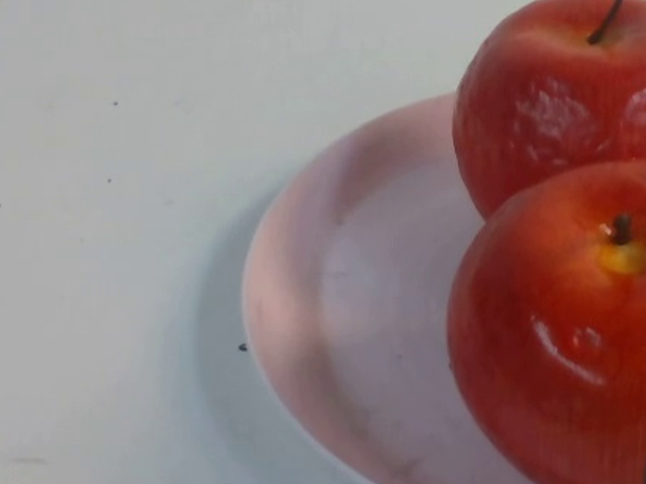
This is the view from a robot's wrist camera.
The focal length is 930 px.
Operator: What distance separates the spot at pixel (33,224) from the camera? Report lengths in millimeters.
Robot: 348
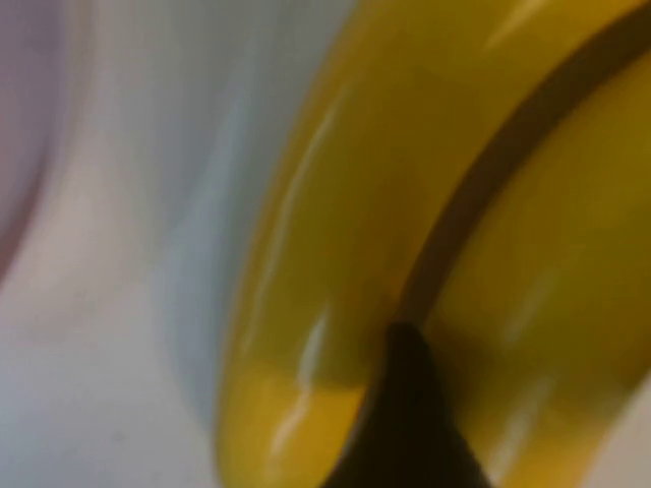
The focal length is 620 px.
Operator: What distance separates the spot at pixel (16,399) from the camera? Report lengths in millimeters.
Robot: 199
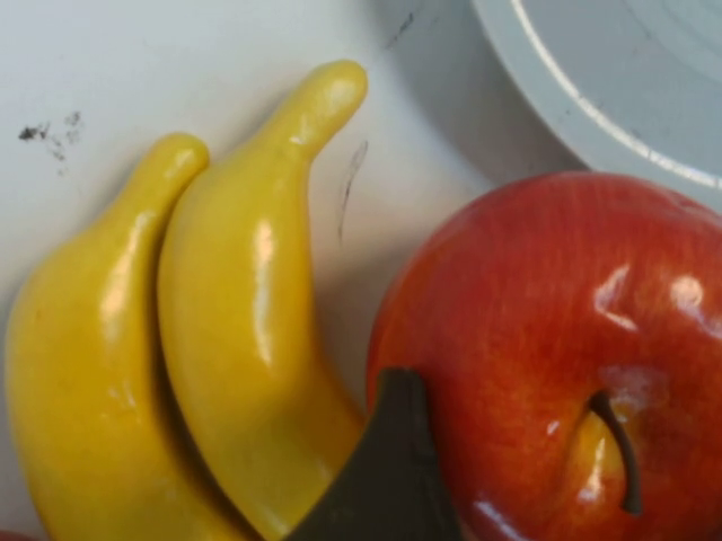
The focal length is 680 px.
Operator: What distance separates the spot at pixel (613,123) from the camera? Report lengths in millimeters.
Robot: 150
